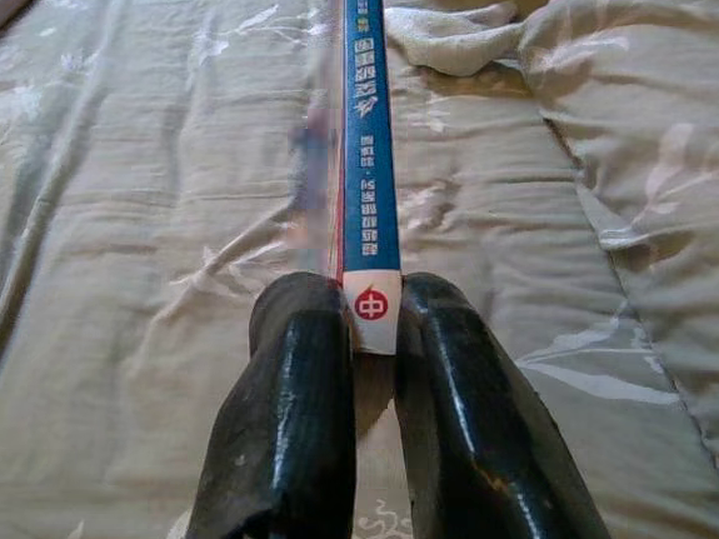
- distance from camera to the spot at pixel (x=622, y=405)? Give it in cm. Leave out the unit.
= 33
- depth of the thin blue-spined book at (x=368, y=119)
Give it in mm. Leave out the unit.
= 111
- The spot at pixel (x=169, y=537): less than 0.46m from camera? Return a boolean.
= true
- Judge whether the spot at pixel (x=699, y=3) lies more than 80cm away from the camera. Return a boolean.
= false
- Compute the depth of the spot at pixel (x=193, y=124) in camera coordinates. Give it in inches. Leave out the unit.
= 21
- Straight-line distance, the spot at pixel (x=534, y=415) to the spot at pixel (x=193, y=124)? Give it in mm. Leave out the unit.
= 537
